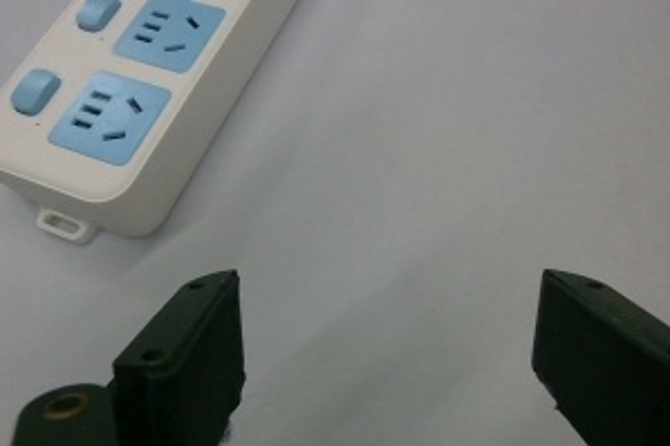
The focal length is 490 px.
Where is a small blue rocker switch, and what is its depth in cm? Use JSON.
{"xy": [36, 93], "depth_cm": 17.4}
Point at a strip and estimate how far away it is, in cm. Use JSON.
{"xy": [115, 101], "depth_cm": 17.2}
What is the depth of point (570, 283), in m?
0.090
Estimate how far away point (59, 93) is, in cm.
17.7
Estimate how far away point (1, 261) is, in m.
0.186
